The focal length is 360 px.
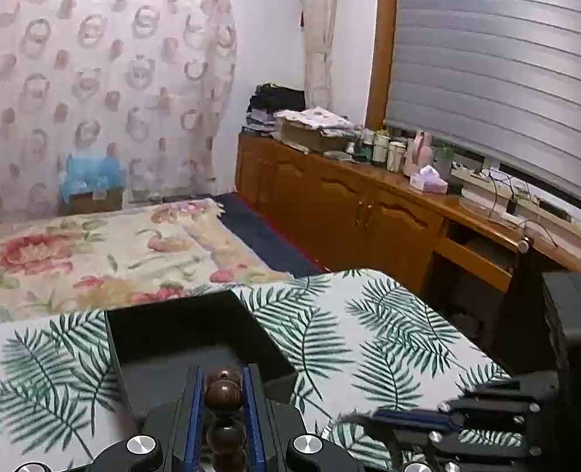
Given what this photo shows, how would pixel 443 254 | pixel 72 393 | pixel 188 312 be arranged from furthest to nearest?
pixel 443 254 > pixel 188 312 > pixel 72 393

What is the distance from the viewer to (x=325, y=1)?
1985mm

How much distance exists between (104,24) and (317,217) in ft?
5.37

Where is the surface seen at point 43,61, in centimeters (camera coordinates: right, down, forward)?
(-126.7, -102.8, 146.0)

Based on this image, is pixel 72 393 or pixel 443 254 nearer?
pixel 72 393

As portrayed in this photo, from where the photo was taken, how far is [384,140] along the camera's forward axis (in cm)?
190.4

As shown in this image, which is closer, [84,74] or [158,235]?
[158,235]

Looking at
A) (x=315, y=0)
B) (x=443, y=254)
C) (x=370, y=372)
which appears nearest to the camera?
(x=370, y=372)

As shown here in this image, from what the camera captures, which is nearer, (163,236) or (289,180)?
(163,236)

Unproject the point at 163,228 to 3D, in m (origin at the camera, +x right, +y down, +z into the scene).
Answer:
(-0.474, -0.036, 1.294)

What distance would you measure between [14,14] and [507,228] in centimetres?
257.4

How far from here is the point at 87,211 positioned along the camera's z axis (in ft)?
5.57

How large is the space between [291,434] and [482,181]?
70.27 inches

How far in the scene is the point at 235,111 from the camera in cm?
231.7

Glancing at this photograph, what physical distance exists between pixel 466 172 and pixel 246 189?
1.41m

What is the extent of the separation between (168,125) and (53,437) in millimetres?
2106

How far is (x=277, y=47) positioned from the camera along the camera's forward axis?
2.30 m

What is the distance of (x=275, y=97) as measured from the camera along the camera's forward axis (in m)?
2.19

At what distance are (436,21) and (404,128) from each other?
0.68m

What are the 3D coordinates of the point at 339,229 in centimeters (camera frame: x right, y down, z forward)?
(24.4, -3.3, 178.8)

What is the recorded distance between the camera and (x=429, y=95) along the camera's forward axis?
5.848 feet

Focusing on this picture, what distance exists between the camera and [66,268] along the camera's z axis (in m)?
0.93

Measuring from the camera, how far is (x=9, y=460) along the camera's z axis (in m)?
0.17
